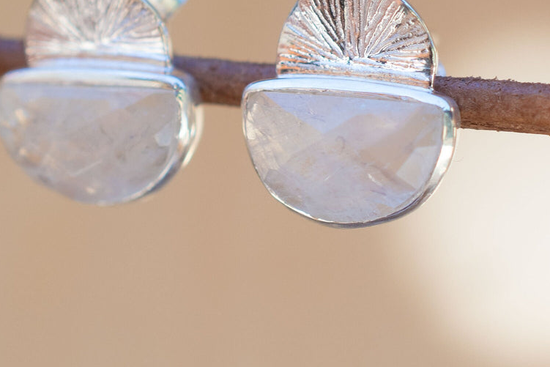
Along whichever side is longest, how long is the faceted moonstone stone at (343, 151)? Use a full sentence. In real life, the faceted moonstone stone at (343, 151) is about 1.1 cm long.
